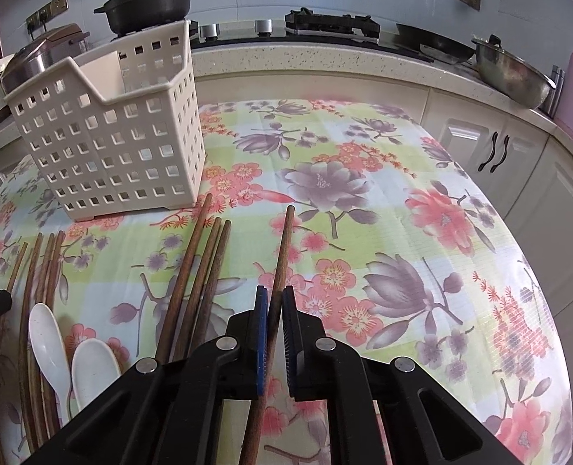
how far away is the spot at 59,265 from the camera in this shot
Approx. 0.155 m.
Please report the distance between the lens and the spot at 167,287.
Approx. 0.154 m.
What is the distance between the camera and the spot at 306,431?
Approx. 0.101 m.
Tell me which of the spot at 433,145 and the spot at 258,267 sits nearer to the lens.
The spot at 258,267.
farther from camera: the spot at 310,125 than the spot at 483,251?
Yes.
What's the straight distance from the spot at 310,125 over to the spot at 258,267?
Approx. 0.224 m.
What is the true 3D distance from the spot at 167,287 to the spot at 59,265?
Approx. 0.119 m.
